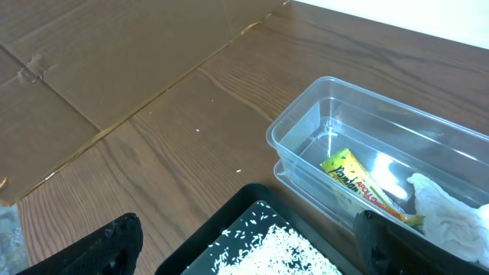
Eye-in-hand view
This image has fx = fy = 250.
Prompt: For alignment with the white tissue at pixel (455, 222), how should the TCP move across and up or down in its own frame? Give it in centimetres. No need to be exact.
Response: right 23 centimetres, down 13 centimetres

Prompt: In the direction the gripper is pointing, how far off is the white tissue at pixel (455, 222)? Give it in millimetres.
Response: 129 millimetres

